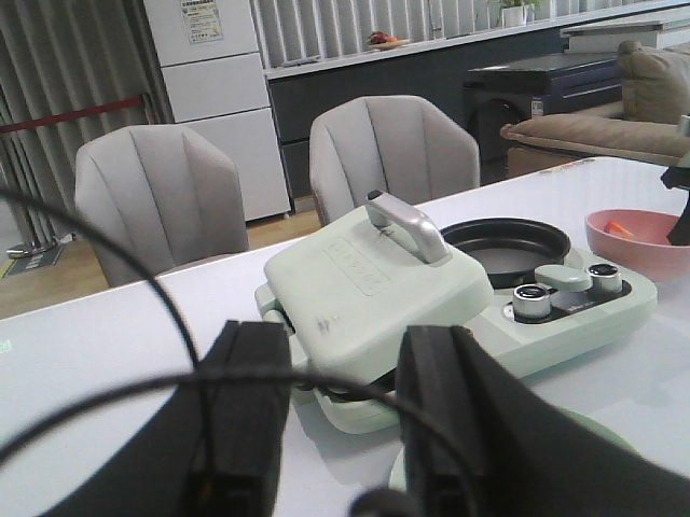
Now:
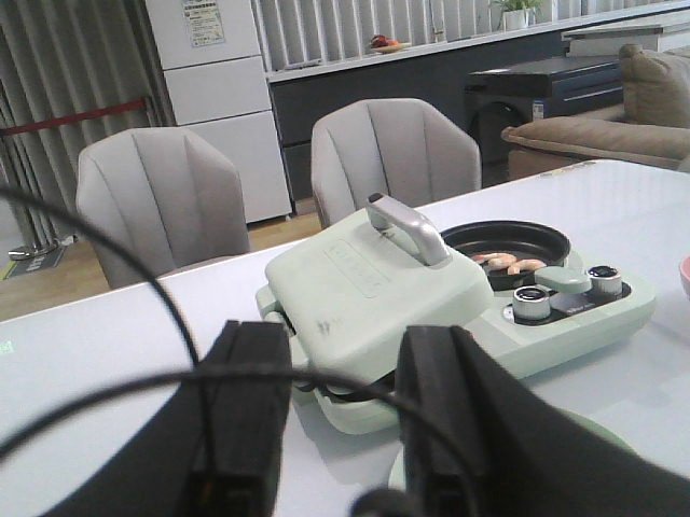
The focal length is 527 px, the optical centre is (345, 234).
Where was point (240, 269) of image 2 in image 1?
[239, 268]
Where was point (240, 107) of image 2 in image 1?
[239, 104]
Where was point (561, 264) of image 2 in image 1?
[561, 262]
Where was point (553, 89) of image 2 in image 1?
[552, 86]
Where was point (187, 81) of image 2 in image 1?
[184, 78]
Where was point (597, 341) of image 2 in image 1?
[598, 340]
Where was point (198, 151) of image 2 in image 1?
[197, 149]
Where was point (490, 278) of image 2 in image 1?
[490, 276]
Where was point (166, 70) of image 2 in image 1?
[164, 67]
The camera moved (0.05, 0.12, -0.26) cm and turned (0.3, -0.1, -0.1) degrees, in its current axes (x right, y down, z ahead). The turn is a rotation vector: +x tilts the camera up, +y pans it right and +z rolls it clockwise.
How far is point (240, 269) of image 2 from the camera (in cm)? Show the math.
In image 1: (239, 268)
Lens distortion: small
With the camera's turn undone = (239, 268) rotated by (-0.3, 0.1, 0.1) degrees = (240, 271)
Parallax in y = 271 - 269 = 2 px, too small to triangulate
Depth ~ 87.6 cm
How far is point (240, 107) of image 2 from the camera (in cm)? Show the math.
In image 1: (239, 104)
Lens distortion: small
With the camera's turn undone = (239, 104) rotated by (-0.3, 0.1, 0.1) degrees = (240, 107)
Parallax in x = 240 - 240 = 0 px, too small to triangulate
Depth ~ 318.3 cm
